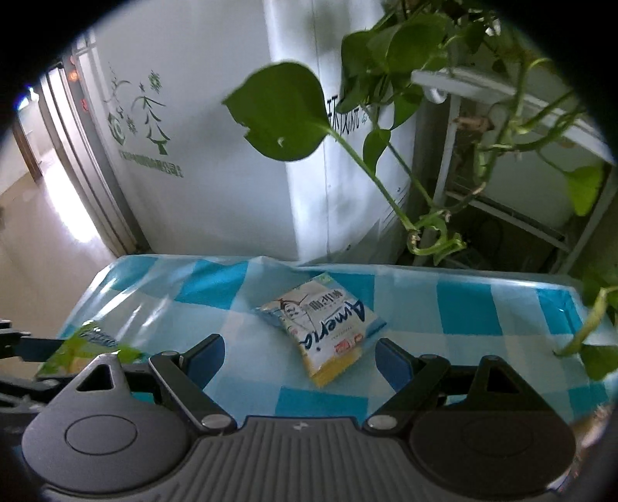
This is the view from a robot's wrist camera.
The picture puts the leafy trailing plant near (386, 116) at a depth of 240 mm.
The real-world distance between the spot at pixel (266, 322) and the cloth near (520, 322) is approximately 215 mm.
Relative to the camera, the cloth near (520, 322) sits at a depth of 189 mm.
In this image, the depth of the green packet near (87, 344) is roughly 155 mm.
Of the spot at pixel (266, 322) and the spot at pixel (78, 111), the camera is closer to the spot at pixel (266, 322).
With the spot at pixel (365, 56) set to zero depth, the spot at pixel (399, 132) sits at 160 mm.
From the green packet near (87, 344) to the leafy trailing plant near (386, 116) it is 315 mm.
Depth comparison of the spot at pixel (157, 242) and the spot at pixel (353, 22): the farther is the spot at pixel (157, 242).
